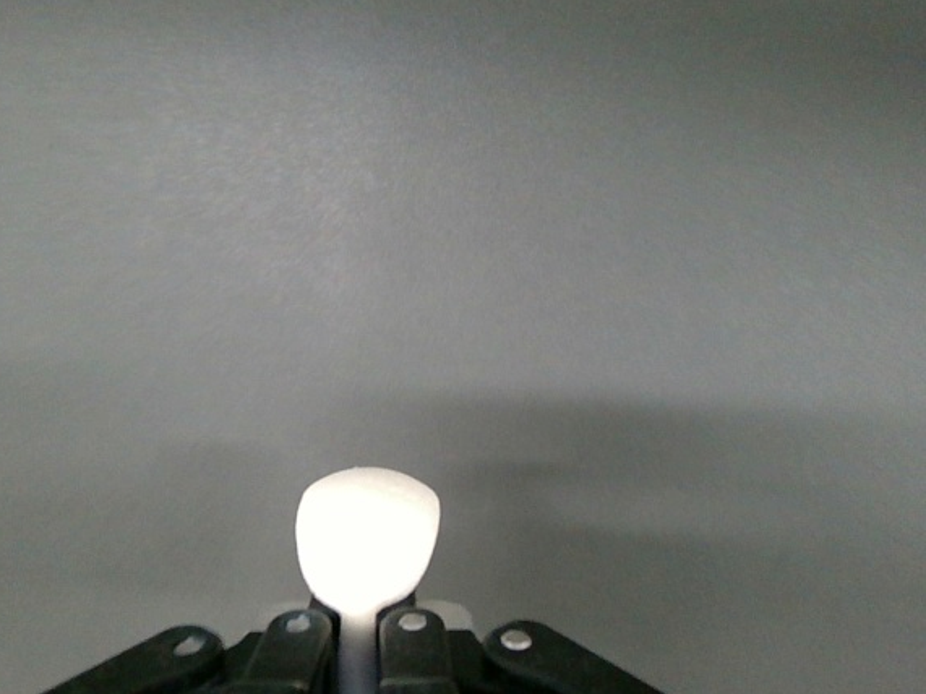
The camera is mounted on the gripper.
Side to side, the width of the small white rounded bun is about 0.033 m.
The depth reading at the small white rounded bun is 0.148 m.
